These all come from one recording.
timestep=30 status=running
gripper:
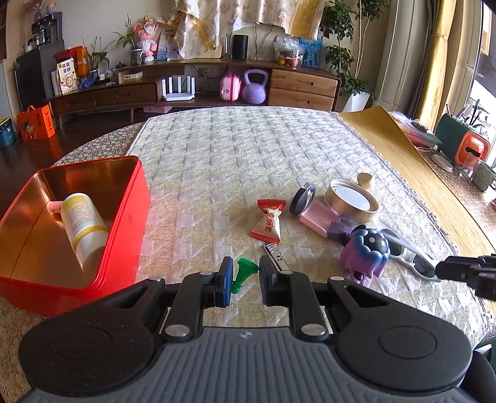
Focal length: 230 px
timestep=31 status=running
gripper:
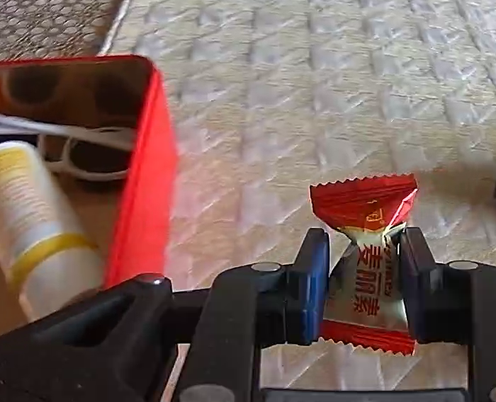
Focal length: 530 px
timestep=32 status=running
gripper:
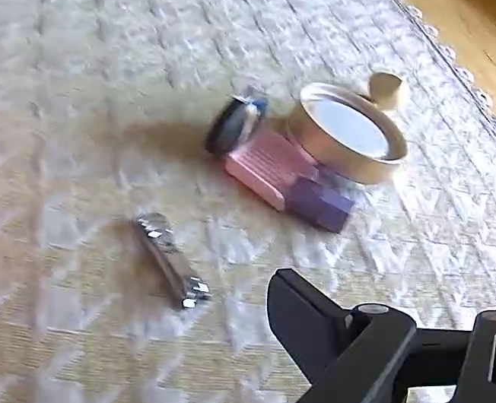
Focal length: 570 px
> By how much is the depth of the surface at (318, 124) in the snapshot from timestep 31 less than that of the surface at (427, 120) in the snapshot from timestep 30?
92.4 cm
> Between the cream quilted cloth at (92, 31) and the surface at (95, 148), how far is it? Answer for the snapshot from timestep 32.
12.0 cm
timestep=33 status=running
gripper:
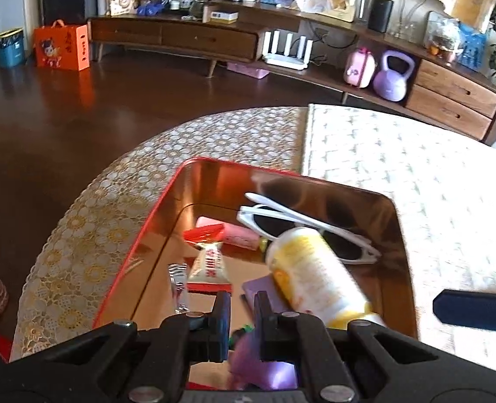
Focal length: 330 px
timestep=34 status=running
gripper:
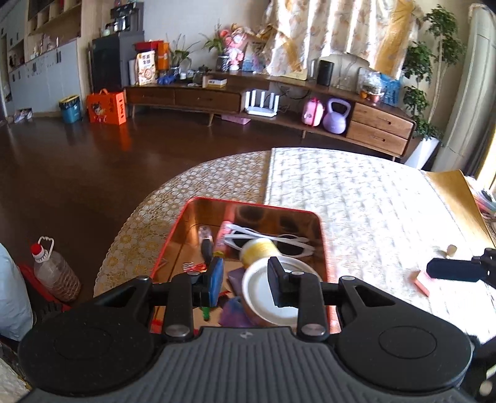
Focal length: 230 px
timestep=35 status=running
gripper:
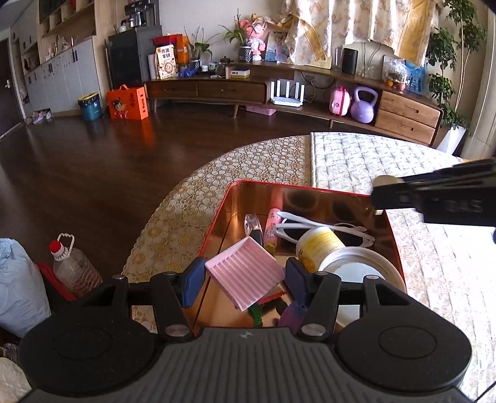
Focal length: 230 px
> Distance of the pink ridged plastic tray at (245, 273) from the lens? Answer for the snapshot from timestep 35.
15.1 cm
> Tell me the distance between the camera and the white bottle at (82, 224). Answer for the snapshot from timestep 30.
17.9 cm
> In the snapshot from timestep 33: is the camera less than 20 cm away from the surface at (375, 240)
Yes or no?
No
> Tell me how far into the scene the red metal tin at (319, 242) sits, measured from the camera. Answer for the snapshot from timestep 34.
28.3 cm
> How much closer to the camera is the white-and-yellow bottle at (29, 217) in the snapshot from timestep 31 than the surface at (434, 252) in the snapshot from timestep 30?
3.3 cm
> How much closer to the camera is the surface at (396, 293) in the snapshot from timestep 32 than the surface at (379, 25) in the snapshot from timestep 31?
8.7 cm
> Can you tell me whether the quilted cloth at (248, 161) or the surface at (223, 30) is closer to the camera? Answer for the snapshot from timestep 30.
The quilted cloth at (248, 161)
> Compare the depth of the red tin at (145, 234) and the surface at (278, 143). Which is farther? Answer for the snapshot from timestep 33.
The surface at (278, 143)
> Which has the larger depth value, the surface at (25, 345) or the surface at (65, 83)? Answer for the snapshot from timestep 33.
The surface at (65, 83)
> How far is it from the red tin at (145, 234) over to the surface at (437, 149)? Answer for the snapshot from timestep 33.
50.1 cm
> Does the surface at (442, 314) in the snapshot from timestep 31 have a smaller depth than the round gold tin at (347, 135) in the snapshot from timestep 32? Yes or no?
Yes
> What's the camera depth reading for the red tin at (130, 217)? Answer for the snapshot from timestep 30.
20.7 cm
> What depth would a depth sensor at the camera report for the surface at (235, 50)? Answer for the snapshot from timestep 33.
165.8 cm
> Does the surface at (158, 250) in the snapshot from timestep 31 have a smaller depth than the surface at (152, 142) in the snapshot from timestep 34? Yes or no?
Yes
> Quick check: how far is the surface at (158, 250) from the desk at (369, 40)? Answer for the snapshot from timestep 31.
22.9 cm
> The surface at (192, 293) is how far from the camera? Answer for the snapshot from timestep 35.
11.3 cm
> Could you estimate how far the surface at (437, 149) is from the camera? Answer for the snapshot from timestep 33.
49.3 cm
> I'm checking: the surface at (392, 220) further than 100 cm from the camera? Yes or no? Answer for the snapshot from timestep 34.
No
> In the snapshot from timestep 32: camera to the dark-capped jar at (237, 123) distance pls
30.8 cm
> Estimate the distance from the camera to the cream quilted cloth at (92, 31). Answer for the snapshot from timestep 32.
38.0 cm
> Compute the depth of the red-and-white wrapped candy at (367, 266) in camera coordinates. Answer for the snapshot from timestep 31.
14.1 cm
